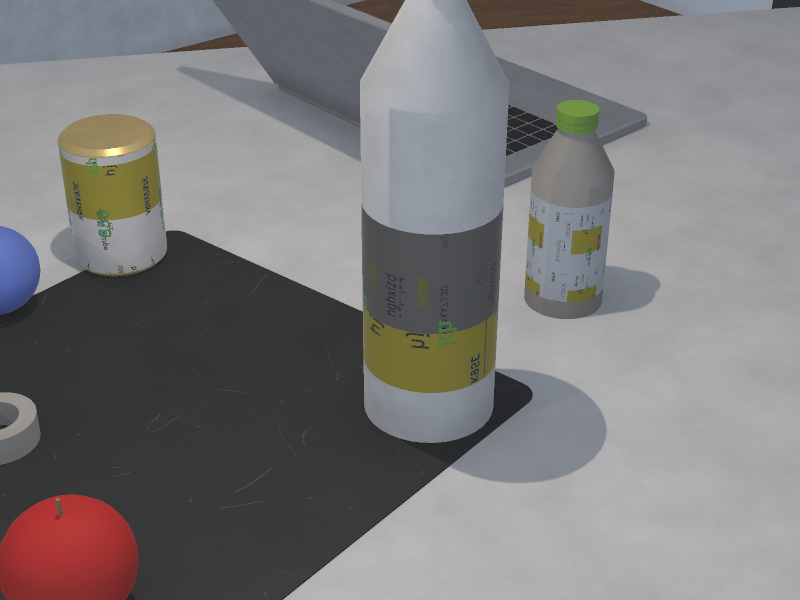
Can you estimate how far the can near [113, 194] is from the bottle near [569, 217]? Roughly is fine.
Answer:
0.34 metres.
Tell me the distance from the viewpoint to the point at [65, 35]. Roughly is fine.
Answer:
3.51 metres.
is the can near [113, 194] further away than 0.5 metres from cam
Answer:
Yes.
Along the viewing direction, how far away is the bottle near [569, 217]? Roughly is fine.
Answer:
0.94 metres.
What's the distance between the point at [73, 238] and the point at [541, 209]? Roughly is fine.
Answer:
0.37 metres.
